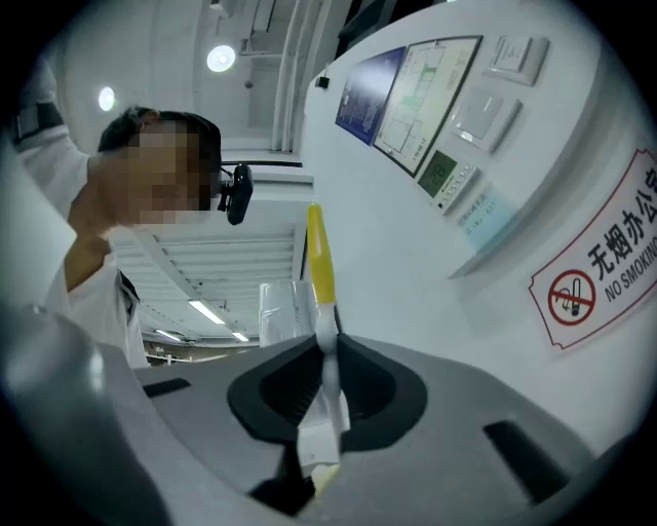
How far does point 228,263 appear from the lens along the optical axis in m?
1.944

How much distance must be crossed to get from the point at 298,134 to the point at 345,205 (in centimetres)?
299.3

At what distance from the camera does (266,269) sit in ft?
7.386

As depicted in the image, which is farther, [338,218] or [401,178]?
[338,218]

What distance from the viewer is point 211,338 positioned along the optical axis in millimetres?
4342

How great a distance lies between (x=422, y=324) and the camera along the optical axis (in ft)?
0.973

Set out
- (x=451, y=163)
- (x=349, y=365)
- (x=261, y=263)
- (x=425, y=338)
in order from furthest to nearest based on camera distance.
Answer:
(x=261, y=263) → (x=425, y=338) → (x=451, y=163) → (x=349, y=365)

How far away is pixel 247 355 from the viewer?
0.068 m

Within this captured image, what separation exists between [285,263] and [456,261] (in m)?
2.218

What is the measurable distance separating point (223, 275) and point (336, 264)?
2.154 metres

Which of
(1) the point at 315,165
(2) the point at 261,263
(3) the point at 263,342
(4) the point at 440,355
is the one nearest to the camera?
(4) the point at 440,355

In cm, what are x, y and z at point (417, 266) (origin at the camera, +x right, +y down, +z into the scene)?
(19.3, 1.7, 31.9)

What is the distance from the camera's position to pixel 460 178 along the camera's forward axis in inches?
6.38

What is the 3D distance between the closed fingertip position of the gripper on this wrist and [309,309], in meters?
0.663

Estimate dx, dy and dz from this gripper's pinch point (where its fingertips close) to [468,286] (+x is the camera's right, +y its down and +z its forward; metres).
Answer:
(0.237, -0.007, 0.101)

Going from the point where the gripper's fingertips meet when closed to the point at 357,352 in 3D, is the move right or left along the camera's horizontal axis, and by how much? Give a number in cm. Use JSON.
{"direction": "right", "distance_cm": 2.2}

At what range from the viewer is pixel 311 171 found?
54.17 inches

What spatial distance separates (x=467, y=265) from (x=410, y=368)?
8.22 inches

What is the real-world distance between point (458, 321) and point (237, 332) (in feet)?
16.482

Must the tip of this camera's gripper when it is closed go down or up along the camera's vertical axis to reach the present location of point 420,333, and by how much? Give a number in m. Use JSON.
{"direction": "down", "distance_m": 0.113}

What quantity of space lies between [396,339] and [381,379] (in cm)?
37.6

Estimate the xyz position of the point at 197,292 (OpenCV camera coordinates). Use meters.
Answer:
(-2.384, 0.598, 2.240)

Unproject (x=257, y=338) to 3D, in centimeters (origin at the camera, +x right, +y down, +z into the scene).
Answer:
(-257.6, 278.4, 477.4)

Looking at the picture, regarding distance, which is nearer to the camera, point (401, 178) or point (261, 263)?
point (401, 178)

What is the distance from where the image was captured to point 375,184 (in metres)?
0.455

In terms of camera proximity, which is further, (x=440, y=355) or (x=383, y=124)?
(x=383, y=124)

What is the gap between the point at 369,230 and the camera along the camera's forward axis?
51.0 centimetres
